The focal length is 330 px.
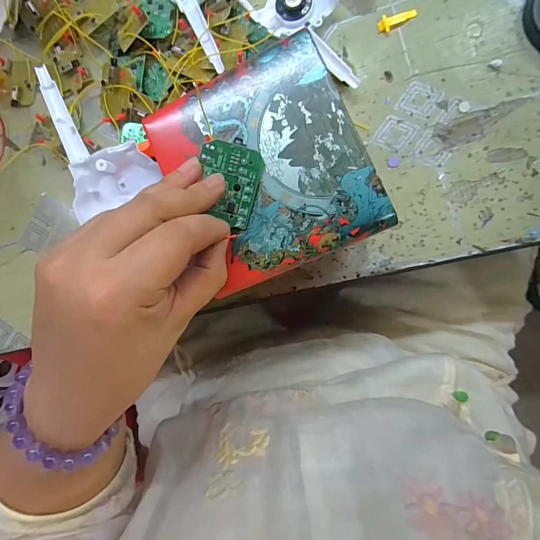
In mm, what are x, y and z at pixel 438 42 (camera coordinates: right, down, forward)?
(125, -173, 253)

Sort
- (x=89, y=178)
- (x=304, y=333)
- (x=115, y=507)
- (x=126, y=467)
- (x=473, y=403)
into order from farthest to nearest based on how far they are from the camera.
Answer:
(x=304, y=333) > (x=473, y=403) > (x=126, y=467) > (x=115, y=507) > (x=89, y=178)

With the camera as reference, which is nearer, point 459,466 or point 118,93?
point 459,466

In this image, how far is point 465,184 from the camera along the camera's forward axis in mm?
256

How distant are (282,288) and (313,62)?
0.162 metres

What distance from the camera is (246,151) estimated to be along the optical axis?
0.171 m

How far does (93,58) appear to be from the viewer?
0.269m

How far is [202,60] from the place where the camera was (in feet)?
0.808

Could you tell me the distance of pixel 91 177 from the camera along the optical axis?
0.650ft

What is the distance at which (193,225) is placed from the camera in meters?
0.142

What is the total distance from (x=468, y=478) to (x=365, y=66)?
11.01 inches

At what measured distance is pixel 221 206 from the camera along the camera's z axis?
0.174 m

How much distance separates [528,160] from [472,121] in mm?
47

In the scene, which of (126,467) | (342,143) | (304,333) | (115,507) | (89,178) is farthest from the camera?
(304,333)

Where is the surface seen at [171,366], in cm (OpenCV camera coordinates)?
(-12.4, 11.5, 40.5)

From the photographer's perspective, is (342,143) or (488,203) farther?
(488,203)

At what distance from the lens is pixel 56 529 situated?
0.215 metres

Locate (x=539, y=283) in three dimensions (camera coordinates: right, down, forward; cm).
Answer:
(59.8, 2.3, 82.6)

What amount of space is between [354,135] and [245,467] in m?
0.219

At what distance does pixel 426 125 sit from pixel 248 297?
0.191m

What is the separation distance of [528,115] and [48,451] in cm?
36.3

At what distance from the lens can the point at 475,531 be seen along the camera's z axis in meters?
0.188
